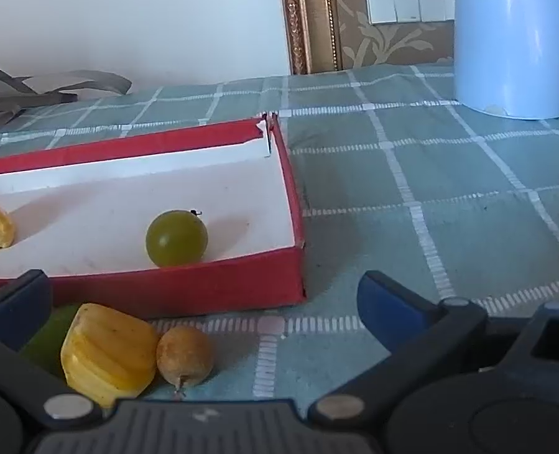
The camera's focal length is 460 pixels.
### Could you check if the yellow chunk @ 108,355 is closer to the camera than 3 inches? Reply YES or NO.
NO

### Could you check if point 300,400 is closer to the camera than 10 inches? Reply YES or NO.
YES

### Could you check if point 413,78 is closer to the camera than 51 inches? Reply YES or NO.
YES

